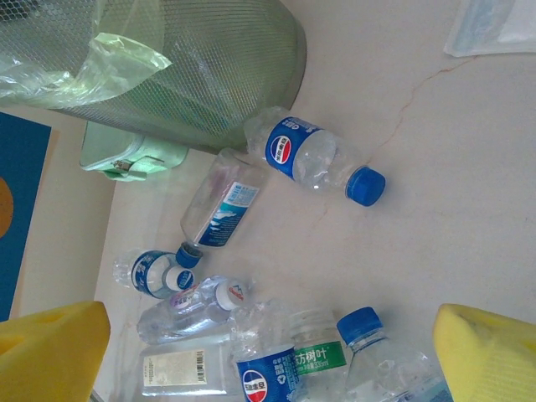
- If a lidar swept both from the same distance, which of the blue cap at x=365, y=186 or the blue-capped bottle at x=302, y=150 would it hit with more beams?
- The blue-capped bottle.
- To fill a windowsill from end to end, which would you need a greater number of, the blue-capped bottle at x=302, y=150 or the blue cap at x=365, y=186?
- The blue cap.
